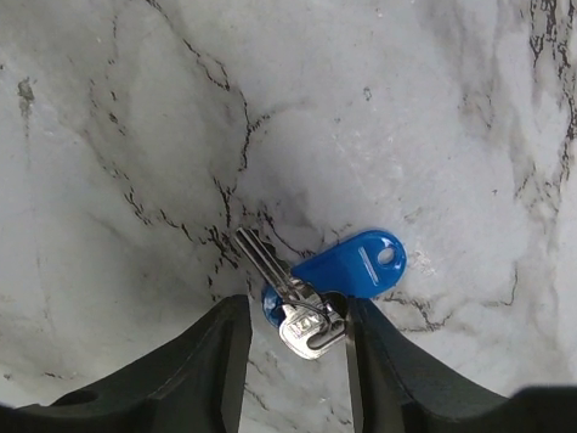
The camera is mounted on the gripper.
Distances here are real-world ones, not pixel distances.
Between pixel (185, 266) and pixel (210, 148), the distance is 4 centimeters.
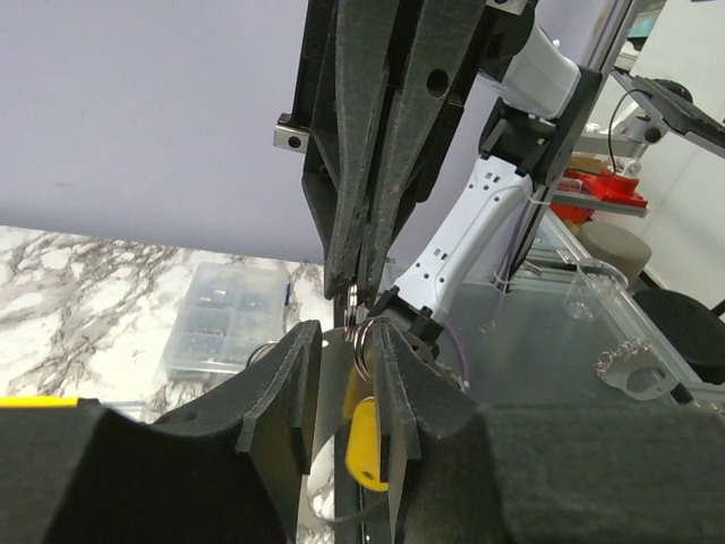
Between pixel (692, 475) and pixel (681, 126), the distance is 70 centimeters.
